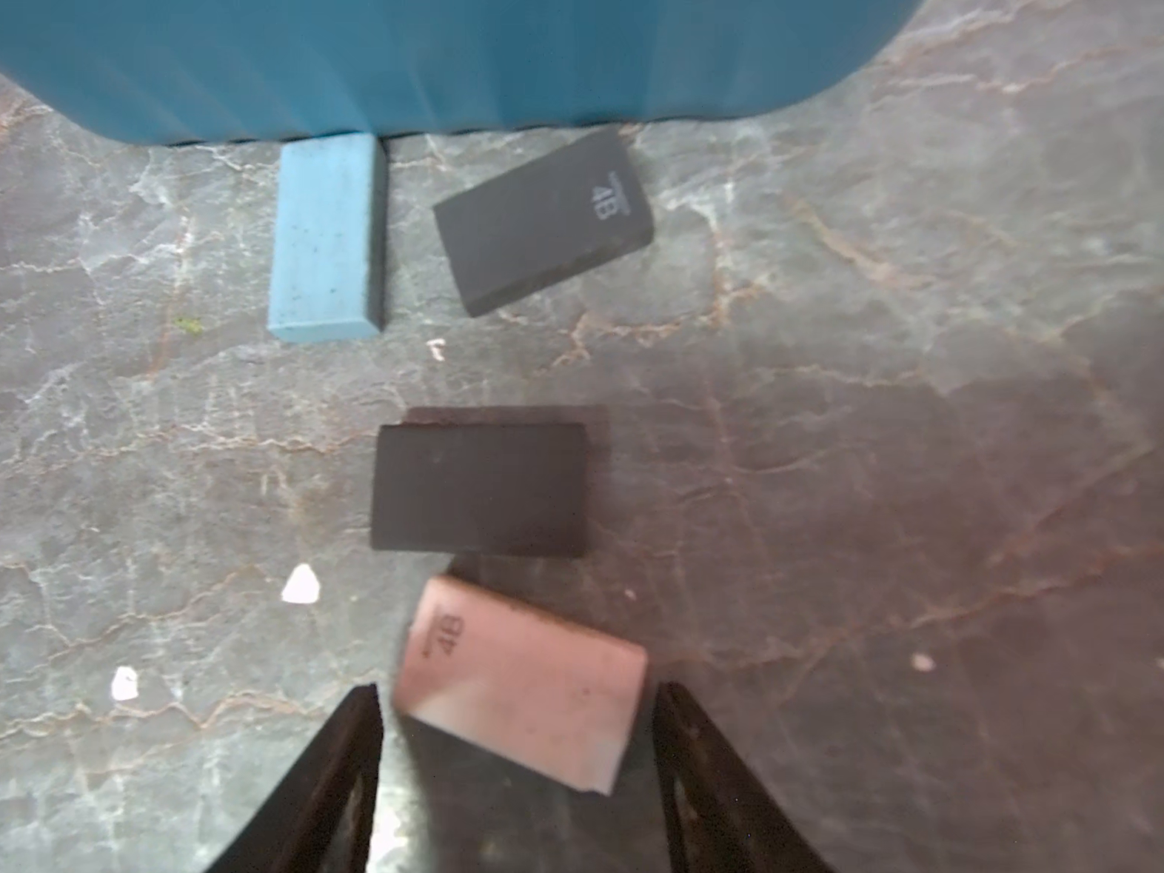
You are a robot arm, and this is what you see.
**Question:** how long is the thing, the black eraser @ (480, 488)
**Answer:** 44 millimeters.

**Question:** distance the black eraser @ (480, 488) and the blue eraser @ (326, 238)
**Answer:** 66 millimeters.

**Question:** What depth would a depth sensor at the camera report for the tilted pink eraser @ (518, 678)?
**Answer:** 94 millimeters.

